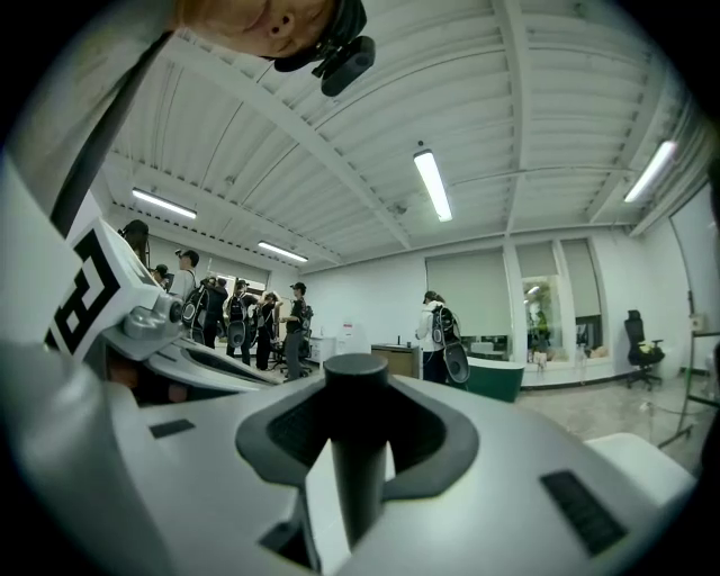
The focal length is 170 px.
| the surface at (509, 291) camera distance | 2.51 m |
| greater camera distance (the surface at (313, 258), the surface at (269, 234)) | the surface at (313, 258) |
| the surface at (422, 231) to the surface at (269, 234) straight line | 3.18 m |
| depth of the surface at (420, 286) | 3.41 m |
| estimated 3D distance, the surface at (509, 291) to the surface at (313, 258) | 4.66 m |
